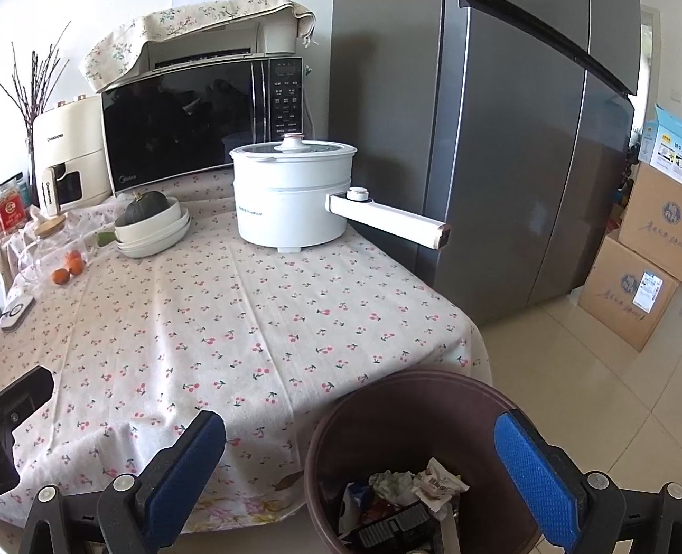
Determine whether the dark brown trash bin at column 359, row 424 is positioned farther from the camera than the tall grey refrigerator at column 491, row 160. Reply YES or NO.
NO
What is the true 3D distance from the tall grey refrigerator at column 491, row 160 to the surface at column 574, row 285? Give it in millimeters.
Just about 798 millimeters.
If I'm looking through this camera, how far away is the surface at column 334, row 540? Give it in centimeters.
Somewhere near 20.3 centimeters.
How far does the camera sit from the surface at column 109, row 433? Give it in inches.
It's 9.4 inches away.
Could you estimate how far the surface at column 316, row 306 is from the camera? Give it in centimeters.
I'd say 43.7 centimeters.
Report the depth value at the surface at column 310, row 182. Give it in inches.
About 20.5 inches.
